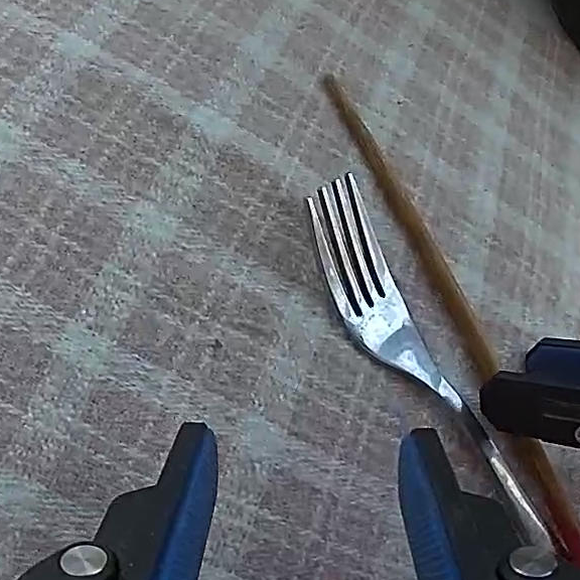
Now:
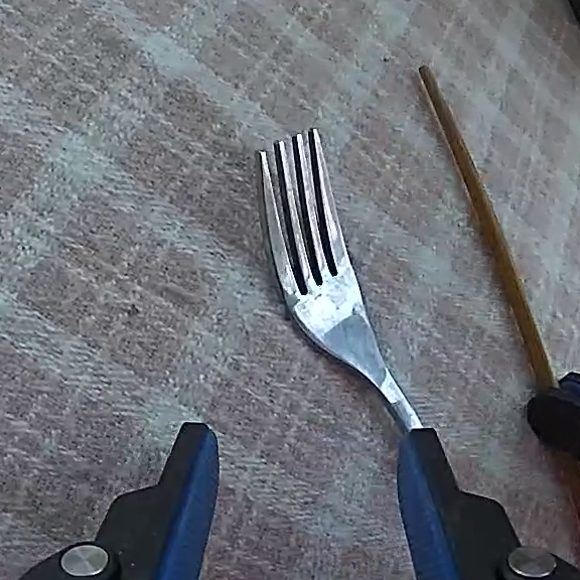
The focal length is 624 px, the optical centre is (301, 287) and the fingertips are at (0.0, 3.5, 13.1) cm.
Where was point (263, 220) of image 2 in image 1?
[316, 256]
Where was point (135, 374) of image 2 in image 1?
[225, 398]
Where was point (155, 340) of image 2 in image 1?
[239, 368]
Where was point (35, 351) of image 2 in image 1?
[138, 388]
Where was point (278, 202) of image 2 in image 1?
[327, 240]
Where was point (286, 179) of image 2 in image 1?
[331, 219]
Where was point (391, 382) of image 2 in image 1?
[444, 384]
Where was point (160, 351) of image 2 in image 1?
[244, 377]
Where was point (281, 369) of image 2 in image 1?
[348, 382]
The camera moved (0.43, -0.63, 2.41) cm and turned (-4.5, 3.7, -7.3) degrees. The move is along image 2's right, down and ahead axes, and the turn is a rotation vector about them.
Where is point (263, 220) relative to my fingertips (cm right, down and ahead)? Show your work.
Match in image 1: (316, 256)
Lens distortion: small
Corrected for the turn = (316, 256) rotated by (4.5, -3.7, 7.3) degrees = (283, 206)
Parallax in x = 283 - 263 = 20 px
Pixels from centre = 283 - 301 = -18 px
Depth = (focal length * move right - pixels from centre * move ahead) / parallax = (624 * 0.43 - (-18) * 2.41) / 20 = (268.32 - (-43.38)) / 20 = 311.7 / 20 = 15.6 cm
Right of the camera = (x - centre x) * depth / focal length = (263 - 301) * 15.6 / 624 = -0.9 cm
Down from the camera = (y - centre y) * depth / focal length = (220 - 287) * 15.6 / 624 = -1.7 cm
From the fingertips = (right, down, depth) - fingertips = (-0.9, -1.7, 15.6) - (0.0, 3.5, 13.1) = (-0.9, -5.2, 2.5) cm
Between the fingers? no
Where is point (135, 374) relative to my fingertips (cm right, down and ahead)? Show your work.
Match in image 1: (225, 398)
Lens distortion: too large to triangulate
Estimated depth ~ 13.0 cm
Right of the camera ~ -3.6 cm
Down from the camera ~ 1.9 cm
From the fingertips = (right, down, depth) - fingertips = (-3.6, 1.9, 13.0) - (0.0, 3.5, 13.1) = (-3.6, -1.6, -0.1) cm
Between the fingers? maybe
